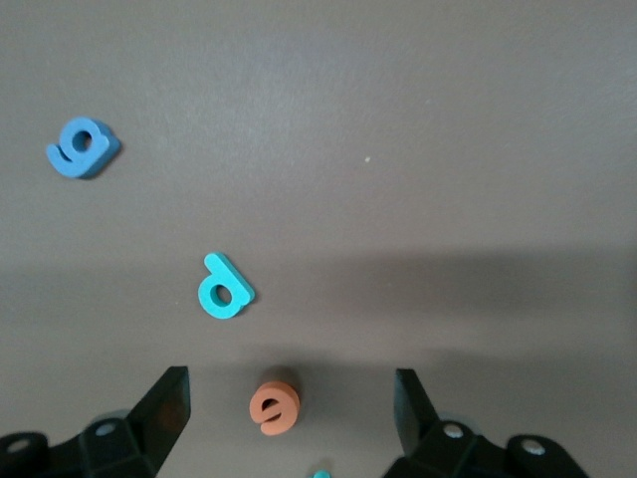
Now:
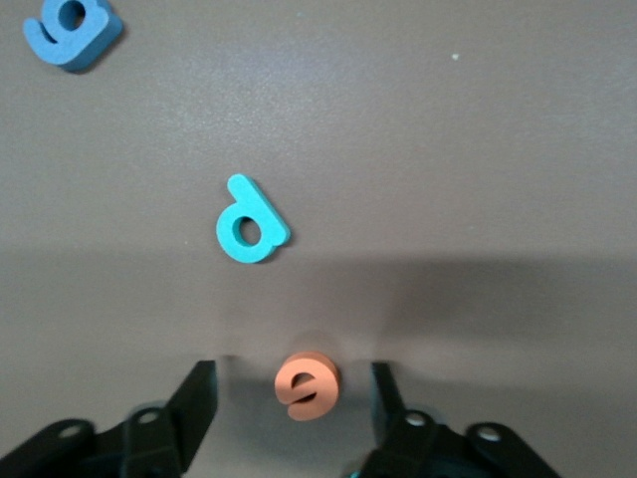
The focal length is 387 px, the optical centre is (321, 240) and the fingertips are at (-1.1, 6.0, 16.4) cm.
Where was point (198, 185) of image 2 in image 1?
[183, 261]
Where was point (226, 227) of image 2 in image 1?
[205, 293]
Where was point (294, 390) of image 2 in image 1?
[264, 412]
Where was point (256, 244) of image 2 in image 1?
[228, 304]
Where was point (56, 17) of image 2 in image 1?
[70, 143]
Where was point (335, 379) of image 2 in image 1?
[295, 402]
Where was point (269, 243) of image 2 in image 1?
[238, 304]
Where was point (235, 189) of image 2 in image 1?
[210, 264]
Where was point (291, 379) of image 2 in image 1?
[262, 403]
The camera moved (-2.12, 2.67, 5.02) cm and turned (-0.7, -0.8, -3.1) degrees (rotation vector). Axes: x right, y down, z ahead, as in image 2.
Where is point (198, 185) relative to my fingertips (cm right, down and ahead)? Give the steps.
Same point in image 1: (183, 261)
Lens distortion: small
Corrected for the turn = (183, 261) rotated by (0.7, 0.8, 3.1) degrees = (188, 249)
Shift in y = 249 - 185 = 64 px
Pixels from centre = 249 - 240 = 9 px
Depth = (focal length · move down - pixels from centre · move ahead) / shift = (387 · 2.67 - 9 · 5.02) / 64 = (1033.29 - 45.18) / 64 = 988.11 / 64 = 15.4 cm
Right of the camera = (x - centre x) · depth / focal length = (198 - 321) · 15.4 / 387 = -4.9 cm
Down from the camera = (y - centre y) · depth / focal length = (185 - 240) · 15.4 / 387 = -2.2 cm
Offset = (right, down, depth) - fingertips = (-4.9, -2.2, 15.4) - (-1.1, 6.0, 16.4) = (-3.8, -8.2, -1.0) cm
Would the fingertips close on that exact spot? no
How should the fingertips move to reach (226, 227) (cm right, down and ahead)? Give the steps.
Same point in image 1: (205, 293)
Lens distortion: small
Corrected for the turn = (205, 293) rotated by (0.7, 0.8, 3.1) degrees = (208, 282)
Shift in y = 282 - 227 = 55 px
Pixels from centre = 282 - 240 = 42 px
Depth = (focal length · move down - pixels from centre · move ahead) / shift = (387 · 2.67 - 42 · 5.02) / 55 = (1033.29 - 210.84) / 55 = 822.45 / 55 = 15.0 cm
Right of the camera = (x - centre x) · depth / focal length = (226 - 321) · 15.0 / 387 = -3.7 cm
Down from the camera = (y - centre y) · depth / focal length = (227 - 240) · 15.0 / 387 = -0.5 cm
Offset = (right, down, depth) - fingertips = (-3.7, -0.5, 15.0) - (-1.1, 6.0, 16.4) = (-2.6, -6.5, -1.4) cm
Would the fingertips close on that exact spot? no
